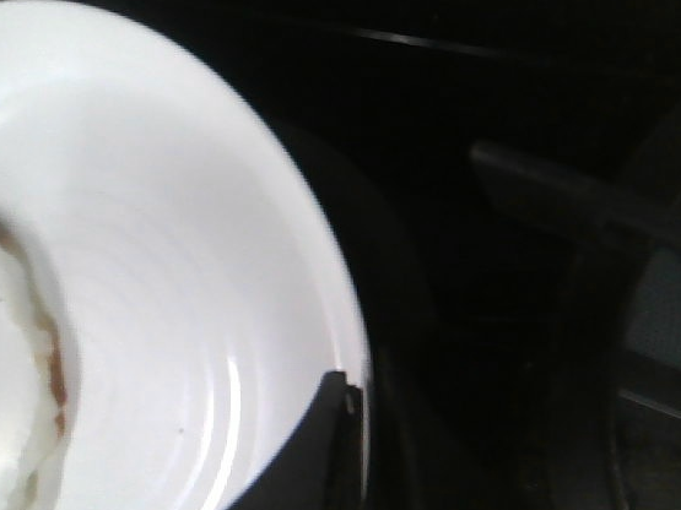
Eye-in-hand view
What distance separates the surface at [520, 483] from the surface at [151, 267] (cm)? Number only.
10.3
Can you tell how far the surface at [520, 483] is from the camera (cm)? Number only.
13.7
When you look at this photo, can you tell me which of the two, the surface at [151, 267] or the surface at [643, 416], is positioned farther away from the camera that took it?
surface at [151, 267]
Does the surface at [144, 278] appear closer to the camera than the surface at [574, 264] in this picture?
No
